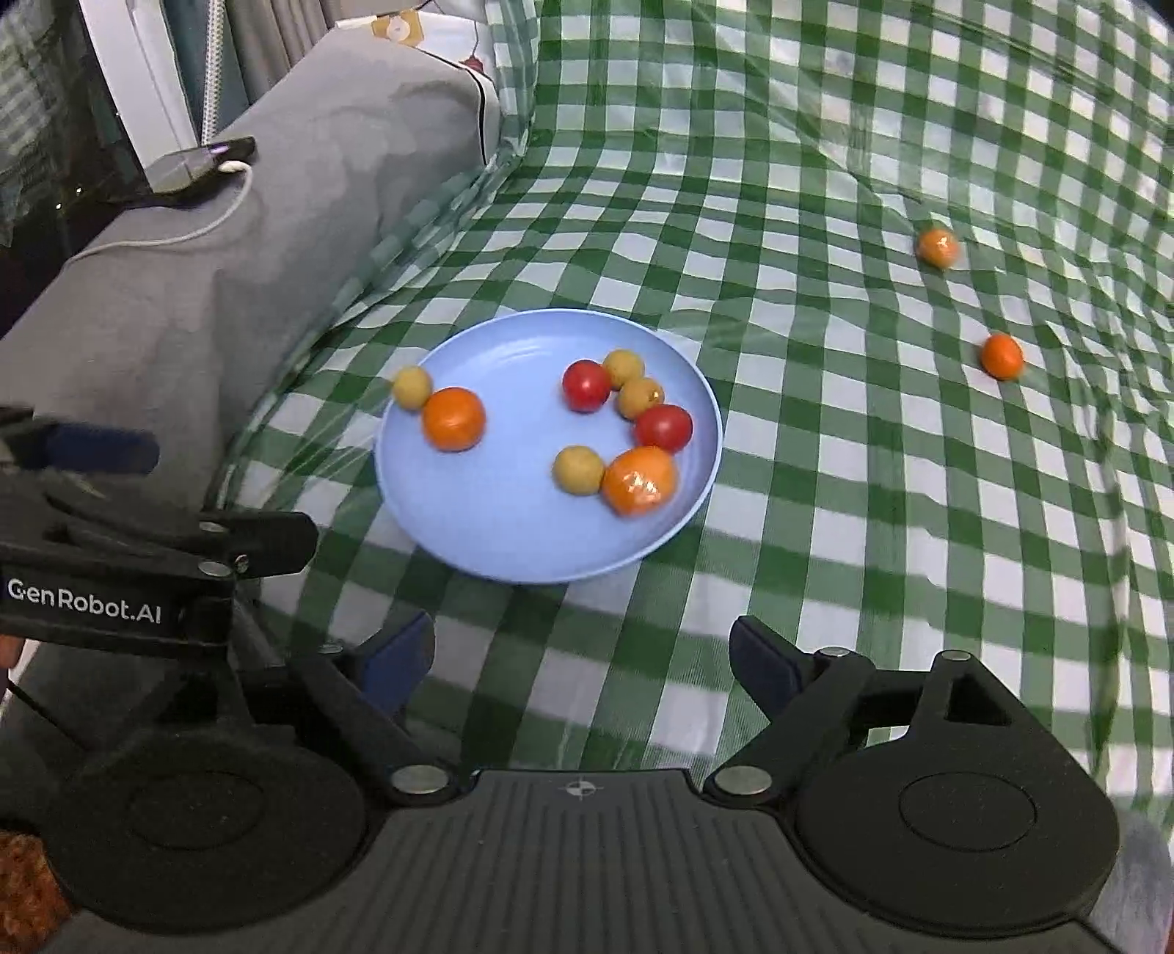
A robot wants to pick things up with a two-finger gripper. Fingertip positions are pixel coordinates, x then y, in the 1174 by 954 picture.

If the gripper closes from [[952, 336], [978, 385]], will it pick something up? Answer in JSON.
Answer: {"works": false, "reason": "misses"}

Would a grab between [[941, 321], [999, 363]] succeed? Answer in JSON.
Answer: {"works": false, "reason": "finger_hits_object"}

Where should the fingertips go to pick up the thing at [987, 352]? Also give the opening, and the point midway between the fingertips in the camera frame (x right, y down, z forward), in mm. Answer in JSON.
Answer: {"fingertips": [[971, 341], [1027, 385]], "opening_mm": 60, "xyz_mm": [333, -107, 342]}

